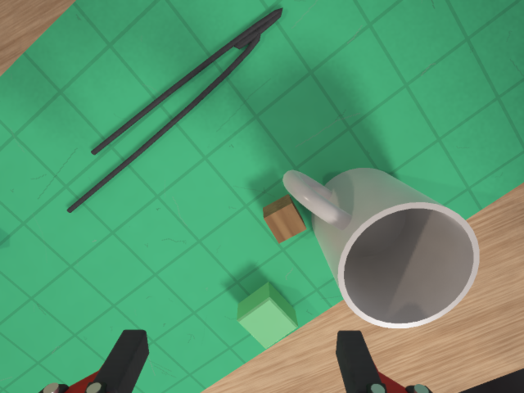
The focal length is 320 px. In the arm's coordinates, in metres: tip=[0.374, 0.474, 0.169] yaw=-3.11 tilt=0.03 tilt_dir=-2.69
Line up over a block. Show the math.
Block: pixel (283, 219)
Going straight down, the gripper lands at: (247, 244)
Offset right in the picture: about 0.025 m
Offset up in the picture: about 0.028 m
Picture right, in the arm's axes = (cos(yaw), sin(yaw)) = (cos(-3.11), sin(-3.11)) = (-1.000, -0.032)
Picture up, in the arm's axes = (-sin(yaw), cos(yaw)) = (0.032, -1.000)
Move = offset right * picture right + offset up * picture up = 0.025 * (-1.000, -0.032) + 0.028 * (0.032, -1.000) = (-0.024, -0.029) m
Target = tip + move = (0.374, 0.474) + (-0.024, -0.029) = (0.350, 0.445) m
Distance to move = sqrt((-0.024)^2 + (-0.029)^2) = 0.038 m
Lined up before the move (within 0.02 m)? 0.038 >= 0.02, so no
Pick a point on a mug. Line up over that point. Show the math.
Mug: pixel (394, 251)
Going straight down, the gripper lands at: (247, 244)
Offset right in the picture: about 0.106 m
Offset up in the picture: about 0.000 m
Picture right, in the arm's axes = (cos(yaw), sin(yaw)) = (cos(-3.11), sin(-3.11)) = (-1.000, -0.032)
Picture up, in the arm's axes = (-sin(yaw), cos(yaw)) = (0.032, -1.000)
Move = offset right * picture right + offset up * picture up = 0.106 * (-1.000, -0.032) + 0.000 * (0.032, -1.000) = (-0.106, -0.003) m
Target = tip + move = (0.374, 0.474) + (-0.106, -0.003) = (0.268, 0.471) m
Distance to move = sqrt((-0.106)^2 + (-0.003)^2) = 0.106 m
Lined up before the move (within 0.02 m)? 0.106 >= 0.02, so no
